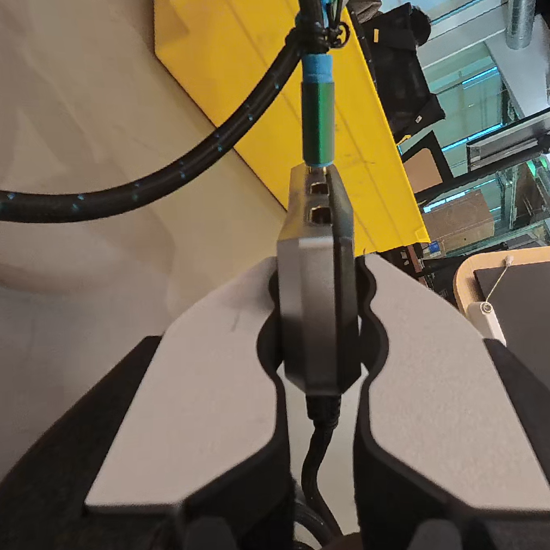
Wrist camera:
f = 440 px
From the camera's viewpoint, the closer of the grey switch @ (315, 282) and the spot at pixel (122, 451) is the spot at pixel (122, 451).
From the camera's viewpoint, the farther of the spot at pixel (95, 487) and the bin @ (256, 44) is the bin @ (256, 44).
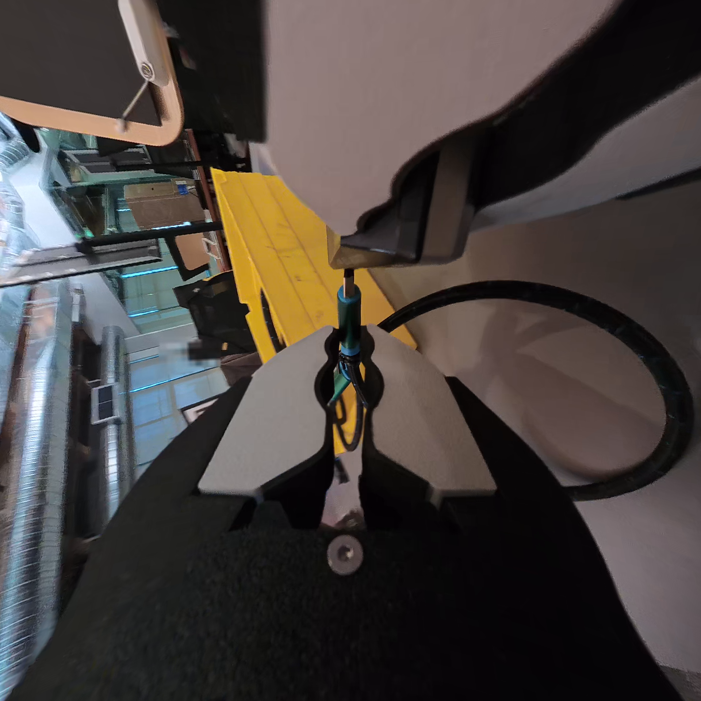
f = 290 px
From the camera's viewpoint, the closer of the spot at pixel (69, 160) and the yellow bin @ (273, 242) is the yellow bin @ (273, 242).
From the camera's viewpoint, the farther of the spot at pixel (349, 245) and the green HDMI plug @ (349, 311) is the green HDMI plug @ (349, 311).
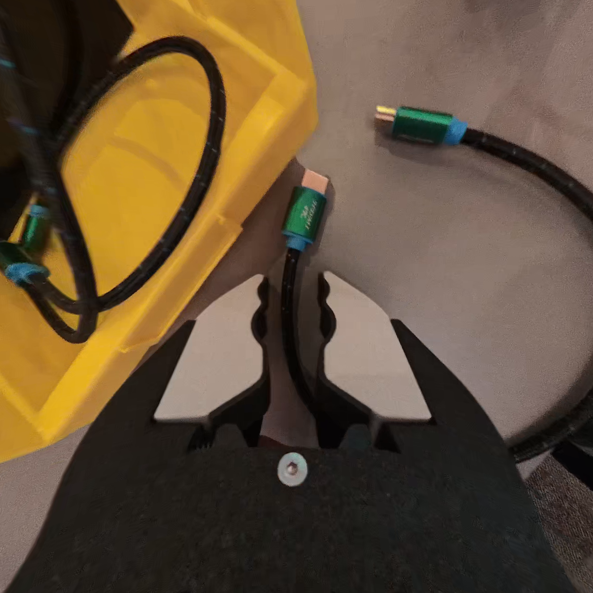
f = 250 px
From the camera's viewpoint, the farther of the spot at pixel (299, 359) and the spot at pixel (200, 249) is the spot at pixel (299, 359).
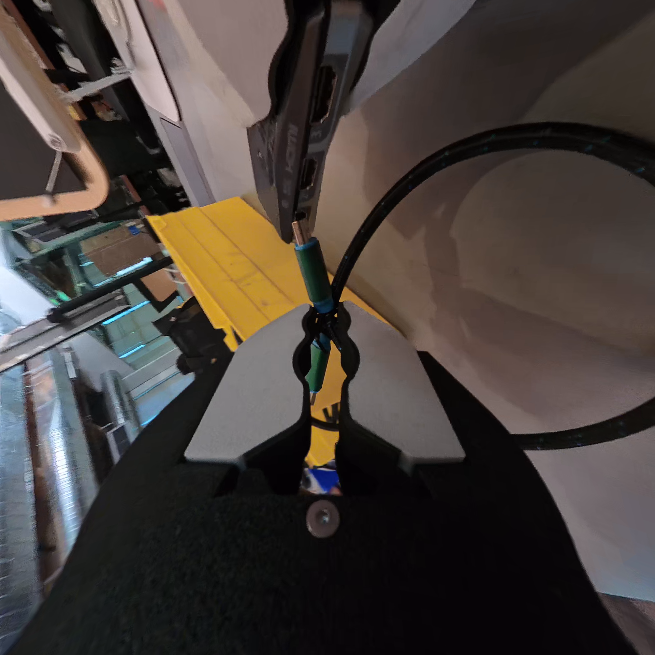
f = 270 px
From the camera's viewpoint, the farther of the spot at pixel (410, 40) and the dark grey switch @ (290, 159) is the dark grey switch @ (290, 159).
